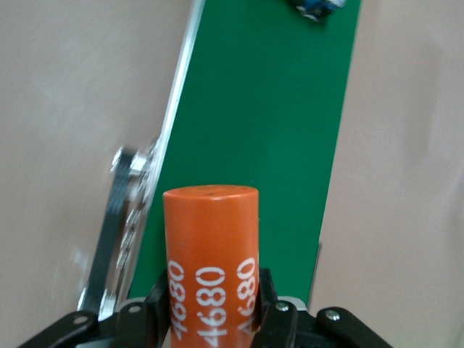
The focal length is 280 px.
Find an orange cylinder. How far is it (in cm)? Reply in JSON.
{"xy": [212, 219], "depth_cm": 11.1}
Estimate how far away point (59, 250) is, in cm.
22.7
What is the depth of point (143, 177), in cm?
21.6
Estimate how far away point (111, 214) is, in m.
0.199
